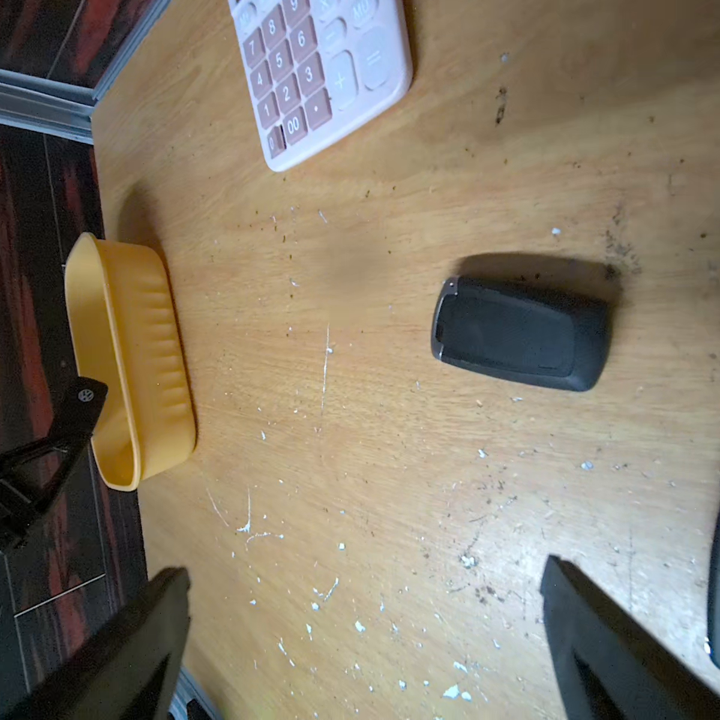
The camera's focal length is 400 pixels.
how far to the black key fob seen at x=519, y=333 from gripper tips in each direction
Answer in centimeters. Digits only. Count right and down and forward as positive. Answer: [6.4, -2.4, 8.6]
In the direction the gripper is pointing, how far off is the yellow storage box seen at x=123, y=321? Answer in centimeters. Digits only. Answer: 28.6
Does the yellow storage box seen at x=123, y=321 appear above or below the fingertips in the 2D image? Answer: above
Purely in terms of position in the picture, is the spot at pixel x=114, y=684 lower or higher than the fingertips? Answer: lower
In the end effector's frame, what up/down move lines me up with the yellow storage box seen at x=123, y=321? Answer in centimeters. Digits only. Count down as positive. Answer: 5.2
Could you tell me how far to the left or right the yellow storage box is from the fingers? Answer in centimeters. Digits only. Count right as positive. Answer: -22.1
